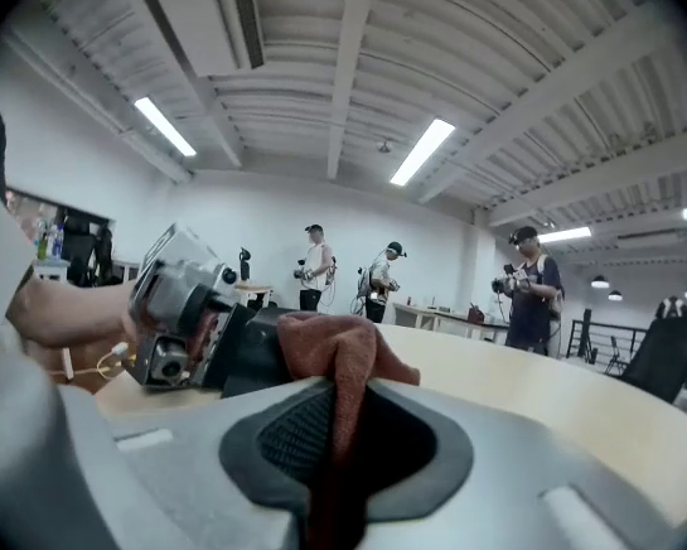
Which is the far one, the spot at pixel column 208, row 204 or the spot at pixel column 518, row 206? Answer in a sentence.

When the spot at pixel column 208, row 204 and the spot at pixel column 518, row 206 are compared by camera distance, the farther is the spot at pixel column 208, row 204.

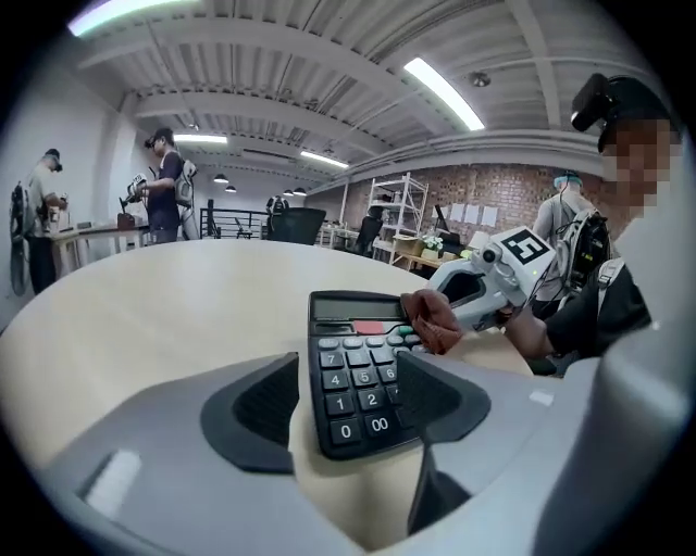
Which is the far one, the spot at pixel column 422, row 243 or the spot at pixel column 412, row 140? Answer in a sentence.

When the spot at pixel column 422, row 243 and the spot at pixel column 412, row 140 are compared by camera distance, the farther is the spot at pixel column 412, row 140.

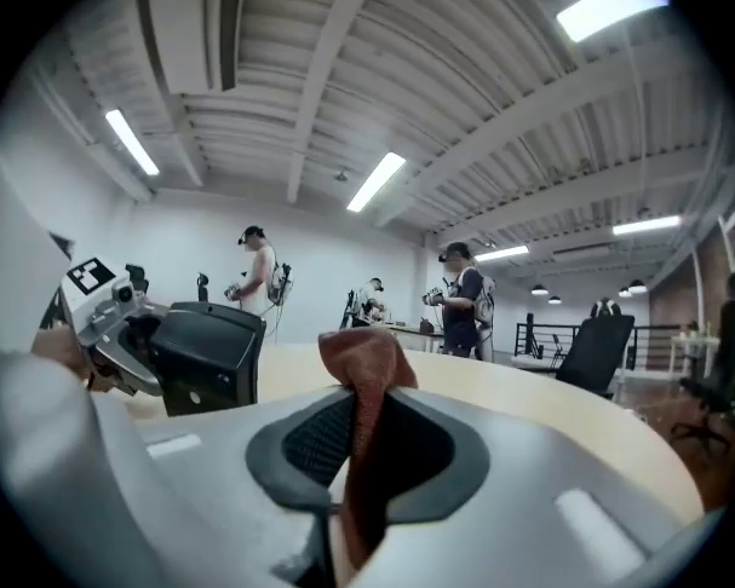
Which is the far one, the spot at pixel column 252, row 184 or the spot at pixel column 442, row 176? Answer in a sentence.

When the spot at pixel column 252, row 184 and the spot at pixel column 442, row 176 are compared by camera distance, the farther is the spot at pixel column 252, row 184.

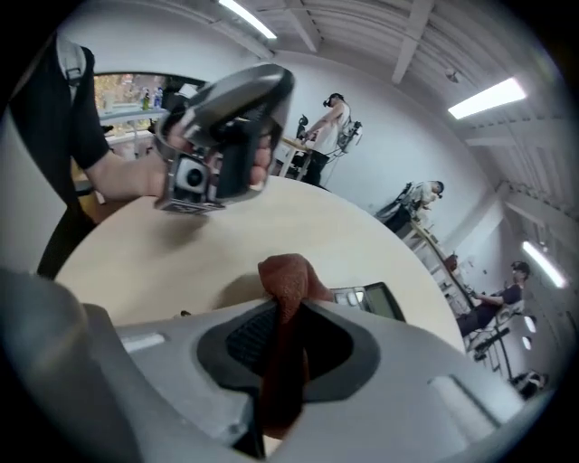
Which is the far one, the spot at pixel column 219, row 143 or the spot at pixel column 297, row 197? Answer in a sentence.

When the spot at pixel column 219, row 143 and the spot at pixel column 297, row 197 are compared by camera distance, the farther is the spot at pixel column 297, row 197.

